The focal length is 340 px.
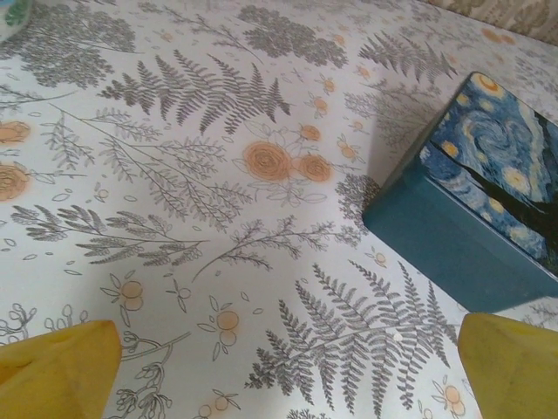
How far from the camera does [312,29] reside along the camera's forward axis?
0.401 m

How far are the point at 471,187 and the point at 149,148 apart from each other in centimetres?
22.2

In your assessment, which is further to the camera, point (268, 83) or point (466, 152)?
point (268, 83)

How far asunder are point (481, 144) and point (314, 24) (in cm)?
26.1

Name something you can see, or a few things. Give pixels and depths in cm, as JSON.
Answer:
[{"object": "tin", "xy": [475, 196], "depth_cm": 21.3}]

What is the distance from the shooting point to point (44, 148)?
22.2cm

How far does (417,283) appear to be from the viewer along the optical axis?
25.9cm

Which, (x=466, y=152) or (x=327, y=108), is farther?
(x=327, y=108)

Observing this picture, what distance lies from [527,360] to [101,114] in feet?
0.907

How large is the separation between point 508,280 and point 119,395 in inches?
9.42

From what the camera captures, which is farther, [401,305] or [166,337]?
[401,305]

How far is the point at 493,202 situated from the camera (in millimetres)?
216

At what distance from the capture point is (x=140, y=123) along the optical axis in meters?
0.256

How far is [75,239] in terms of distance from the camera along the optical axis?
19.9cm

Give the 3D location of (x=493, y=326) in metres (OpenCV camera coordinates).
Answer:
(0.050, 0.028, 0.080)

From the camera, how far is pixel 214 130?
274 mm

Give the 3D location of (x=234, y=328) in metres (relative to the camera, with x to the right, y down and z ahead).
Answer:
(-0.028, 0.070, 0.201)

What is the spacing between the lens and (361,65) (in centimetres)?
39.3
